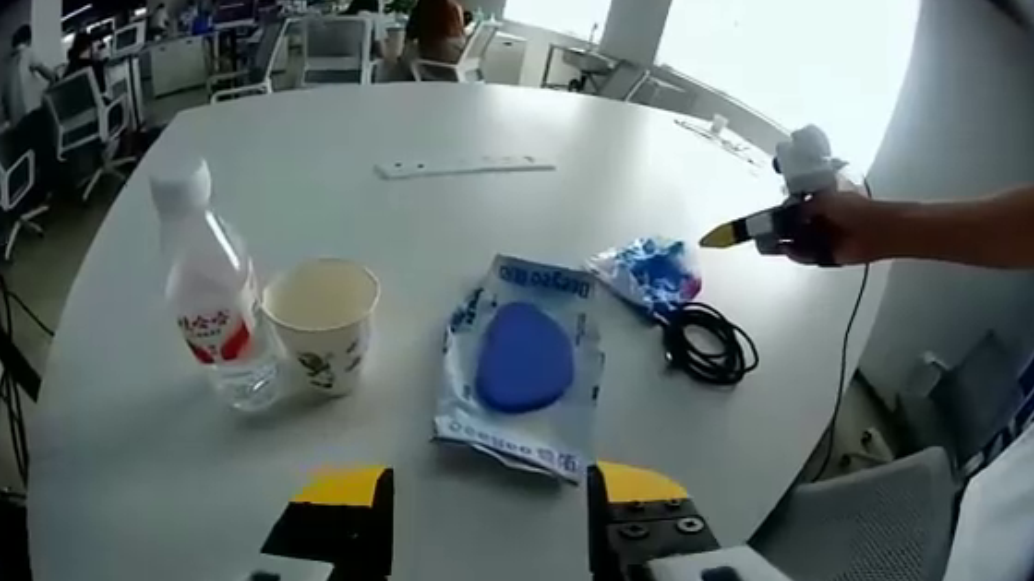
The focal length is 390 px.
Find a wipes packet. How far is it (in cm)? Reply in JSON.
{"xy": [523, 362], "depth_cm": 29.7}
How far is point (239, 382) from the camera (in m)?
0.205
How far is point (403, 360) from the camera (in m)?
0.292
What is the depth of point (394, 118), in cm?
69.0
